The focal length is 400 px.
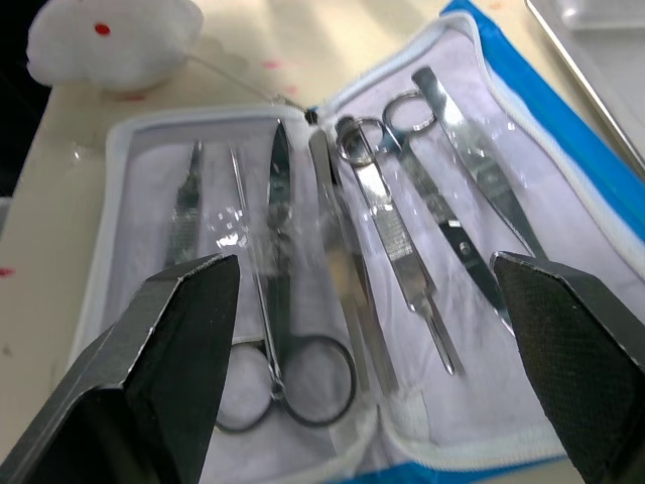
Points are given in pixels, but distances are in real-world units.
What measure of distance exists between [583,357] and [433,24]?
0.595 feet

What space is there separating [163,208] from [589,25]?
10.17 inches

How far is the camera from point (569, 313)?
0.069m

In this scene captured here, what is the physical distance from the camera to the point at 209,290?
3.19 inches

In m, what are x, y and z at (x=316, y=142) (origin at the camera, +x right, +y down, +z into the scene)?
(-0.002, -0.041, 0.174)

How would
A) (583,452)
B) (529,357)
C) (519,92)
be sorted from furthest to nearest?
(519,92), (529,357), (583,452)

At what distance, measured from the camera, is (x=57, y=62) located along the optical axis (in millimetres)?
196

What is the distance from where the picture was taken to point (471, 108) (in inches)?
6.98

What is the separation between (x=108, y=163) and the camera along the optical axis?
0.173m

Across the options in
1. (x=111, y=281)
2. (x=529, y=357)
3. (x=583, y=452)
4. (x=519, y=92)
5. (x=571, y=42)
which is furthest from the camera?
(x=571, y=42)

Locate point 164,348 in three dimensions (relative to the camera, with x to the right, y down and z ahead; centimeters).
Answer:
(-2.4, 1.7, 6.1)

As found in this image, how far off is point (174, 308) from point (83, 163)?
15.0 centimetres

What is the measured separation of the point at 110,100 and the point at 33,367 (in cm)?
14.8

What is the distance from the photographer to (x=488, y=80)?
17.8 cm

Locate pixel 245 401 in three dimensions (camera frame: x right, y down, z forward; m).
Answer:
(-0.022, 0.048, 0.115)

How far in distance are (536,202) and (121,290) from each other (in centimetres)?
15.6

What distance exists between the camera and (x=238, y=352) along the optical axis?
0.124 meters

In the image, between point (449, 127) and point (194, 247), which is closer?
point (194, 247)

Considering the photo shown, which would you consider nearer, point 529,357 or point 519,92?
point 529,357

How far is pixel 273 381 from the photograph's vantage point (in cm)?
11.7

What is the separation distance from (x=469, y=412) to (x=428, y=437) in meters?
0.013

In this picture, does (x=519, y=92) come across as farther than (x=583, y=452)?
Yes

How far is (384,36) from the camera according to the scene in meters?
0.240
